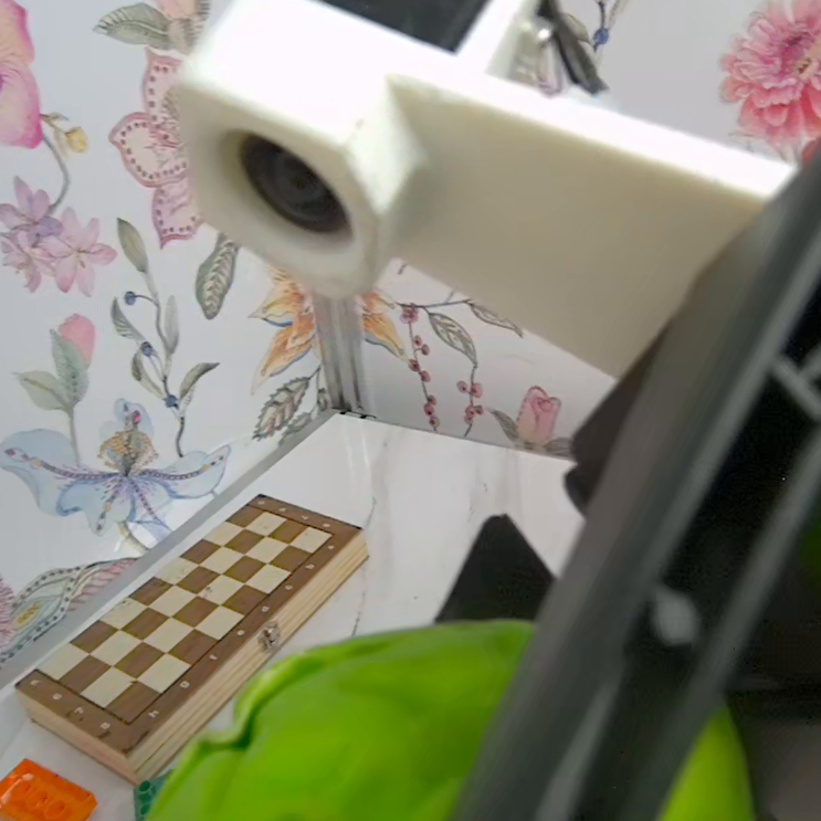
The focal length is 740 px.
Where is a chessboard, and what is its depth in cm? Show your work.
Pixel: (129, 687)
Edge pixels: (73, 744), (307, 510)
Size in pixels = √((307 − 73)² + (744 − 510)²) = 331 px
True size ≈ 24.0 cm
Depth = focal length × true size / size in pixels = 740 × 24.0 / 331 = 53.7 cm
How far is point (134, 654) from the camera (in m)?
0.526
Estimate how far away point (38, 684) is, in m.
0.509
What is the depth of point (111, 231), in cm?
63.7
